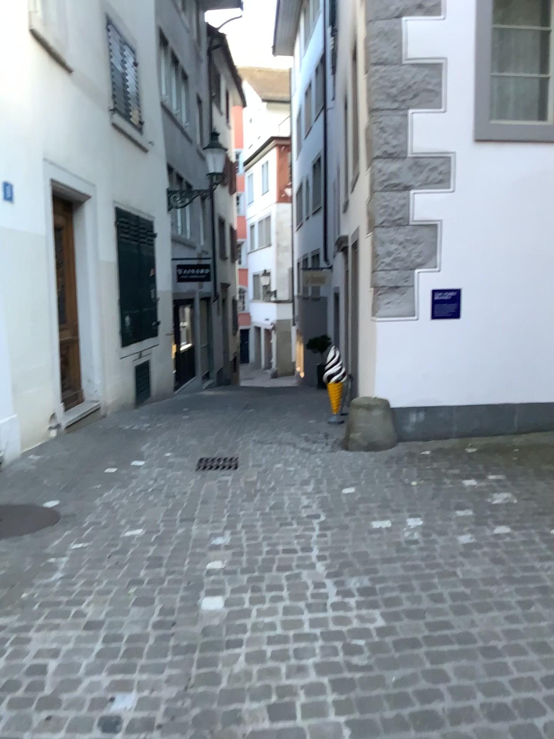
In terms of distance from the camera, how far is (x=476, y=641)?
233 centimetres

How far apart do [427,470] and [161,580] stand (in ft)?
8.33

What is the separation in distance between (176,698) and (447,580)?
4.53ft

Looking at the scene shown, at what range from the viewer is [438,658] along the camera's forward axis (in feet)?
7.34

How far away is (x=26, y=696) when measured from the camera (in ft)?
6.96

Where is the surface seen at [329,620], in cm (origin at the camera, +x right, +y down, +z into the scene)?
(22, 108, 256)

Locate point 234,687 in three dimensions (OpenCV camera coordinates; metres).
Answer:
(-0.15, 1.13, 2.13)

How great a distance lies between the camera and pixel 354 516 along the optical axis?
3822 millimetres

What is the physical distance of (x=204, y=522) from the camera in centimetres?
388

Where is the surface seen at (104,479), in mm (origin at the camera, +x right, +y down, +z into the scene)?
(-1377, 943, 4922)

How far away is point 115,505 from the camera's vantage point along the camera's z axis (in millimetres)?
4270

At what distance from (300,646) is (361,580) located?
2.07ft

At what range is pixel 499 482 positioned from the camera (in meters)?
4.41

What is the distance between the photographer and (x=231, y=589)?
2910 millimetres

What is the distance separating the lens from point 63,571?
316cm
